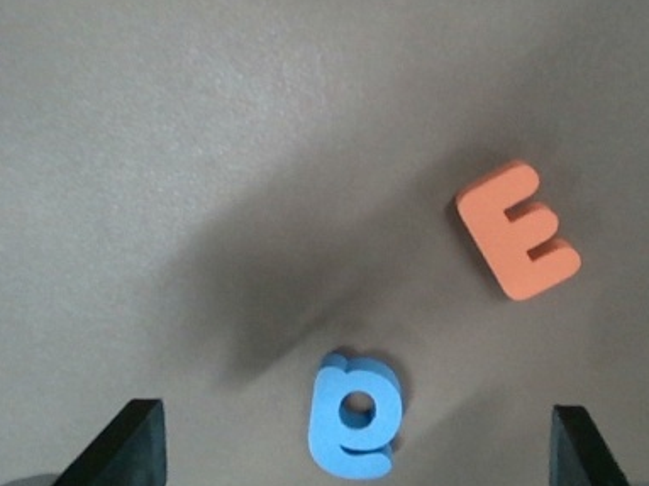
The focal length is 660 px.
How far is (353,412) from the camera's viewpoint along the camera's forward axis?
185mm

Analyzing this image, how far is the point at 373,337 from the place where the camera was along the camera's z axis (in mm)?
178

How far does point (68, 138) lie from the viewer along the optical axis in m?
0.168

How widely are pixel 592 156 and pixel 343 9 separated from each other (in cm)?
7.1

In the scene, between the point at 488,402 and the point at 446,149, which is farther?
the point at 488,402

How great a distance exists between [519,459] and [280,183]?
0.337 feet

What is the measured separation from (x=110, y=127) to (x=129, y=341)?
2.27 inches

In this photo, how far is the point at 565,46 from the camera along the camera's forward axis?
148mm

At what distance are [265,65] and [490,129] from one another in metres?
0.057

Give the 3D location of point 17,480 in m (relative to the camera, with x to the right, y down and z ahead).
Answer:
(-0.084, 0.065, 0.198)

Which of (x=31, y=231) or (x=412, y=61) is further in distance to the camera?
(x=31, y=231)

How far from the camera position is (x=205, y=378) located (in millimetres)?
186

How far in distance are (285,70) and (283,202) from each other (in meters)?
0.033

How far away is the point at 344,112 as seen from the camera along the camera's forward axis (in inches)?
6.24

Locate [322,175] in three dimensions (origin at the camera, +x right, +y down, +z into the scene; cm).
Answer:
(0.0, -1.7, 16.4)

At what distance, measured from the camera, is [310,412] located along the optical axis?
187 mm

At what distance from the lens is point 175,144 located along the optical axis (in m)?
0.166

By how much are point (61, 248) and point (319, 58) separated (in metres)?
0.083

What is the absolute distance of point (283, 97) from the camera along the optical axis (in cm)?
15.9

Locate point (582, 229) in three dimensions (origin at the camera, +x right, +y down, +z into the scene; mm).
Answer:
(66, -3, 162)
